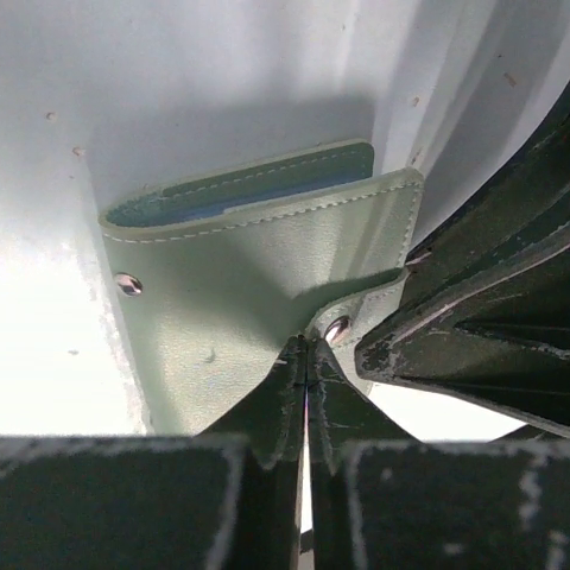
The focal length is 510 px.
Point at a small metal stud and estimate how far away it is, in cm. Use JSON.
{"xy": [130, 285], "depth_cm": 12.2}
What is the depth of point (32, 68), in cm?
9.1
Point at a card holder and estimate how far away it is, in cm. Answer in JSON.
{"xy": [259, 246], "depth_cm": 12.5}
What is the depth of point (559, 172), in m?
0.141
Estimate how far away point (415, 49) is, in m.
0.131
